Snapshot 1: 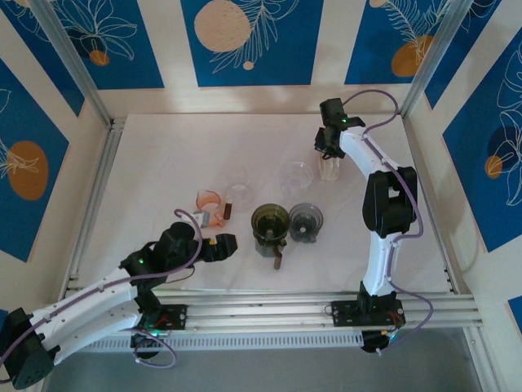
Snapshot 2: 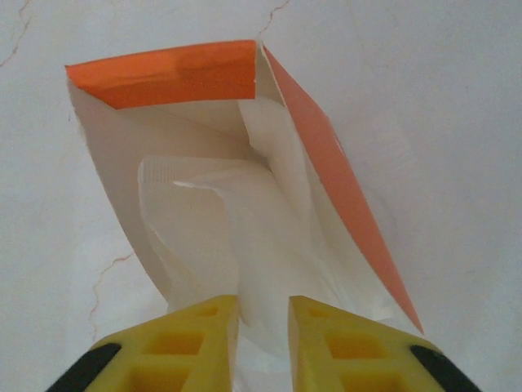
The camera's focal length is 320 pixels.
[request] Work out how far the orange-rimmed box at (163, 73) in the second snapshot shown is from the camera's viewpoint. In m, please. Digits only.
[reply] 0.076
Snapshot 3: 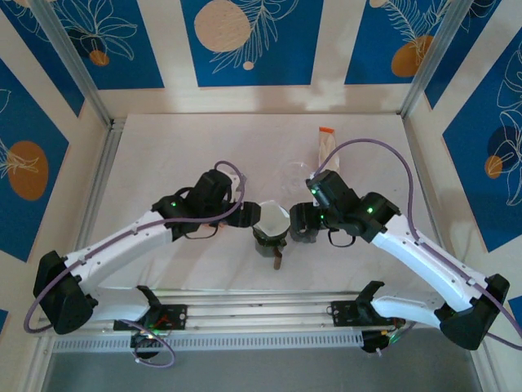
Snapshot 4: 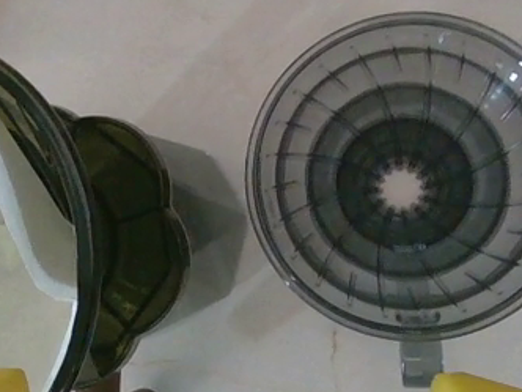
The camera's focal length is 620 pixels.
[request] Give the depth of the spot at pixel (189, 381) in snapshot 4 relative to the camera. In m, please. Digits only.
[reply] 0.297
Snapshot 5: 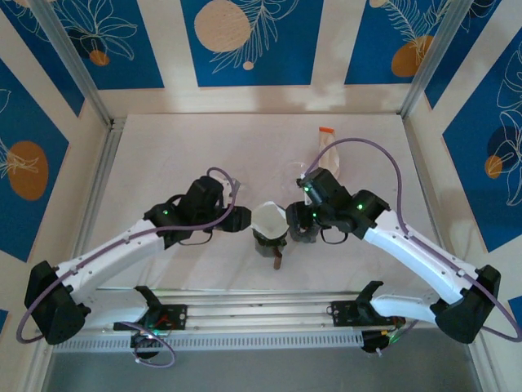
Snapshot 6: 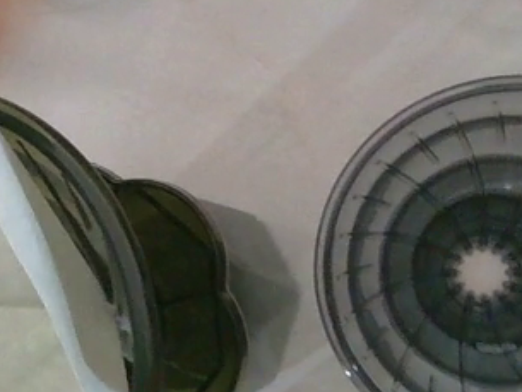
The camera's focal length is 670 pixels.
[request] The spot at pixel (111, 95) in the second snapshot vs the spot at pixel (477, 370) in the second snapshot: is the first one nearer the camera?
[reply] Yep
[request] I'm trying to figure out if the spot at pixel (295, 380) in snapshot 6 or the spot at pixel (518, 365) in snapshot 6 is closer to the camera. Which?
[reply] spot at pixel (518, 365) in snapshot 6
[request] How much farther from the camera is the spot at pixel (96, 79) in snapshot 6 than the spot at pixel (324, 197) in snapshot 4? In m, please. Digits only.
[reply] 0.068
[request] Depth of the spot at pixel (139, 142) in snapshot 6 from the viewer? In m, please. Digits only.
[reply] 0.303
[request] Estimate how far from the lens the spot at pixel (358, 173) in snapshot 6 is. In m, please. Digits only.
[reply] 0.198
